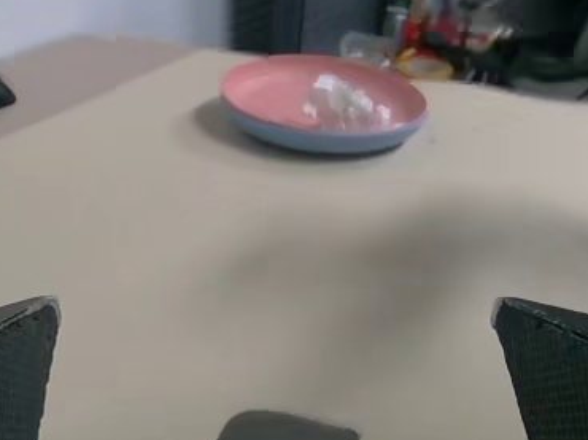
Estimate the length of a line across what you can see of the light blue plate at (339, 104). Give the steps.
Physical span ≈ 19.1 cm
Opposite edges: (221, 104), (426, 104)
Span in the image = 426 − 221 = 205 px
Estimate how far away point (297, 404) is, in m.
0.279
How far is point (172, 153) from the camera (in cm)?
53.2
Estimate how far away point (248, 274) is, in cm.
37.0
